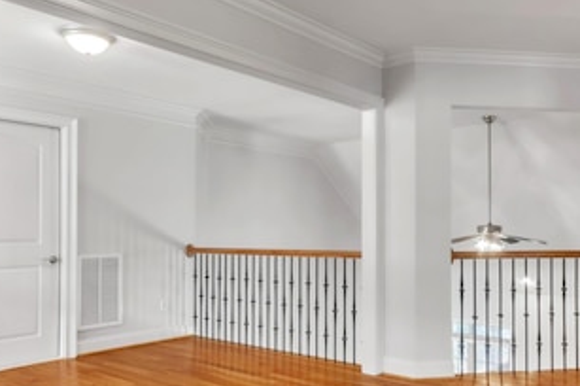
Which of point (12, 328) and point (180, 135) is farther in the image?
point (180, 135)

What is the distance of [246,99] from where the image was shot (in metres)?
5.35

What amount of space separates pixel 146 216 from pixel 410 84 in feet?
9.55

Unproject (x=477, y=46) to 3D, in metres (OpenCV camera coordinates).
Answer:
(1.36, -1.05, 3.84)

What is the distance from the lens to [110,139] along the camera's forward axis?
5.24 m

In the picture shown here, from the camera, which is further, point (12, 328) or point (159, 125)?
point (159, 125)

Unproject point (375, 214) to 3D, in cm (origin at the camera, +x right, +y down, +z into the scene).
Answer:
(65, 17, 403)

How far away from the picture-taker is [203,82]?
4.81 meters

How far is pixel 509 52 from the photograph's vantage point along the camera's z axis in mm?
3903

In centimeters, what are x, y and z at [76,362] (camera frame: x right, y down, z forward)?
(-170, 139, 472)

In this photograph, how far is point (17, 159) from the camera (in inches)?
183

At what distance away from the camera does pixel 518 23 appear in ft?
11.1

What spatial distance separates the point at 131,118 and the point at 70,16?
117 inches

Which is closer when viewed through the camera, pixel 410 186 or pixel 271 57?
pixel 271 57

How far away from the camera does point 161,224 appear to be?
5.65 m

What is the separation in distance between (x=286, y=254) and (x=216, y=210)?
1.80 meters

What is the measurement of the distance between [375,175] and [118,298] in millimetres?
2711

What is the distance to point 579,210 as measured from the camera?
5639 millimetres

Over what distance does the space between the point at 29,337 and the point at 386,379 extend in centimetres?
288

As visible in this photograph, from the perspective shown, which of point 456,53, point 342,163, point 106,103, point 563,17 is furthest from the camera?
point 342,163

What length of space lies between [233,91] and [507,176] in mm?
3191

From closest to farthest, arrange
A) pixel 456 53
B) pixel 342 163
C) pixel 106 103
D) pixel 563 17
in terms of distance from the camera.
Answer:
pixel 563 17 < pixel 456 53 < pixel 106 103 < pixel 342 163

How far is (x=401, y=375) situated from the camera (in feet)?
12.7
